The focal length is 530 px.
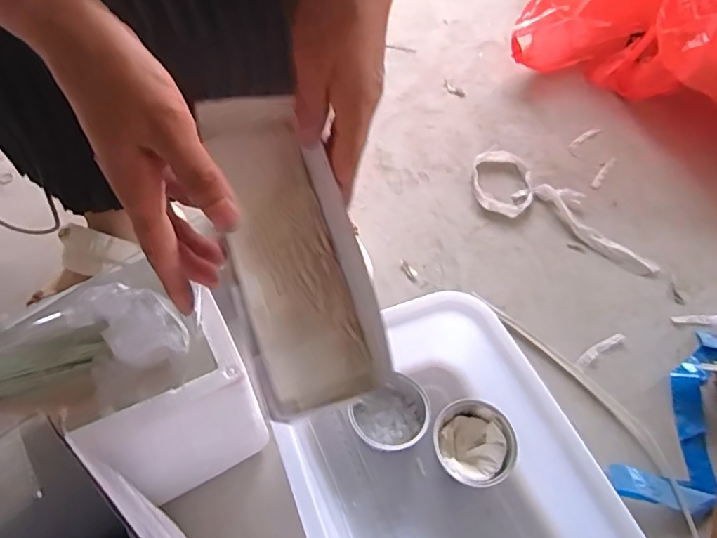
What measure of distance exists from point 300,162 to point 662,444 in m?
0.478

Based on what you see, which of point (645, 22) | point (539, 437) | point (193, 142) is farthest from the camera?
point (645, 22)

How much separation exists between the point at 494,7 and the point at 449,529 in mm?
1150

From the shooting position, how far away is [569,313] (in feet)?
2.202

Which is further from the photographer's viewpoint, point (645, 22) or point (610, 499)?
point (645, 22)

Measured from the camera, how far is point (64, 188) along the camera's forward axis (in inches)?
21.30

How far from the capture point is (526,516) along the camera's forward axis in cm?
51.6

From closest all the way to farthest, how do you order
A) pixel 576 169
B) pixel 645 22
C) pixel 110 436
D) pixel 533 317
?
pixel 110 436 < pixel 533 317 < pixel 576 169 < pixel 645 22

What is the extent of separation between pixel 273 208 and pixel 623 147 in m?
0.748

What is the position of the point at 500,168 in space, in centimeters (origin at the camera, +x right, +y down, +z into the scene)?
(22.6, -16.0, 83.5)

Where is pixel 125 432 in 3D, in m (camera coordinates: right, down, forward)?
(-0.173, 0.121, 0.391)

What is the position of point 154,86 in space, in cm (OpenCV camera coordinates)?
(-10.3, -9.2, 26.2)

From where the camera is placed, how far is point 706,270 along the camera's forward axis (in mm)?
721

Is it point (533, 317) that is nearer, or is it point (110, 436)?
point (110, 436)

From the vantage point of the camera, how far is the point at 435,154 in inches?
33.79

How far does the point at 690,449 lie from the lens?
0.562 m

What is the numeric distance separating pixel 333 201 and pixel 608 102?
82.1 cm

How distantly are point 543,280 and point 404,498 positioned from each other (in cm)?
34.6

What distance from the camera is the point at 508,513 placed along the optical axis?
52.0cm

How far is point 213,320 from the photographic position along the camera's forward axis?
43.3cm

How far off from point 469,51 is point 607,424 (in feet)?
2.561

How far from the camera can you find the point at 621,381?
60.7cm

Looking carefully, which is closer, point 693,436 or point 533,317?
point 693,436
